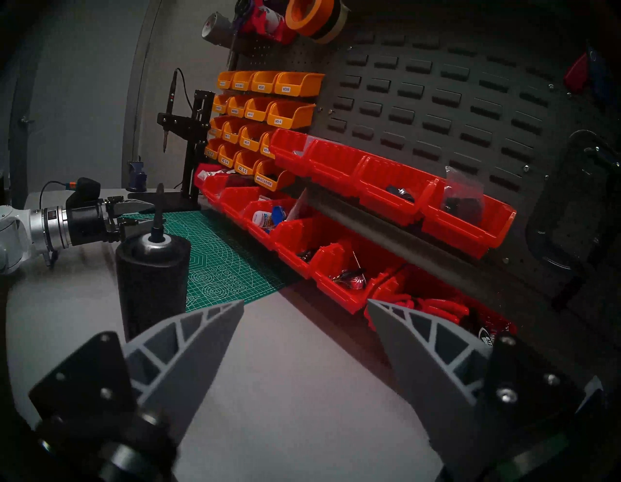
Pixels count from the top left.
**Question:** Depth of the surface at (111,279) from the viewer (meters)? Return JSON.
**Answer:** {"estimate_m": 0.386}

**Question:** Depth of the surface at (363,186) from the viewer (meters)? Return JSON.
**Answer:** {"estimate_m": 0.345}

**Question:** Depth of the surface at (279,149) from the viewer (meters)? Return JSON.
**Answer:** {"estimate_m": 0.452}

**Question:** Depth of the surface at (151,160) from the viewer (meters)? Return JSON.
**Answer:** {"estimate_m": 1.721}

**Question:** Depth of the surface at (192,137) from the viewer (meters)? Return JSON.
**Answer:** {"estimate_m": 0.679}

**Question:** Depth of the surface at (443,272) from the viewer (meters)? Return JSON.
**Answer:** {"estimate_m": 0.439}

